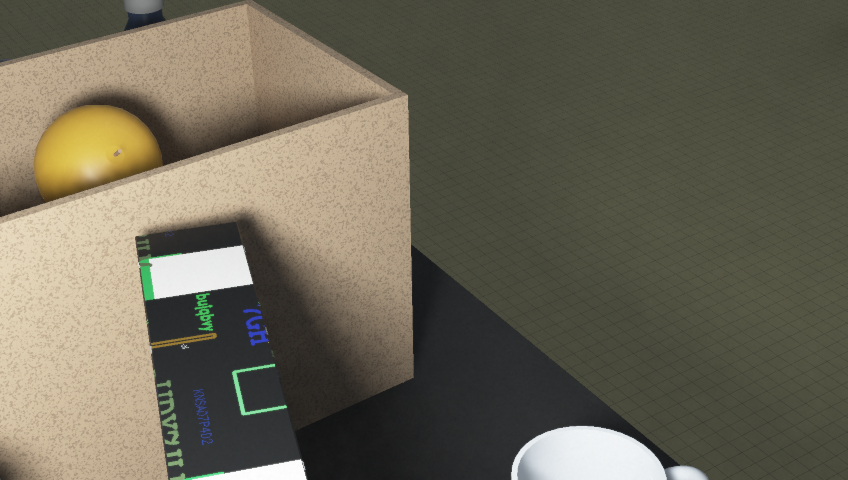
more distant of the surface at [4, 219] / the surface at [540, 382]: surface at [540, 382]
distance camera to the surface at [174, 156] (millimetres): 930
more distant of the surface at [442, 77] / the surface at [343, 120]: surface at [442, 77]
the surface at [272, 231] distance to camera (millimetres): 763
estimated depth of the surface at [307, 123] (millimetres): 748
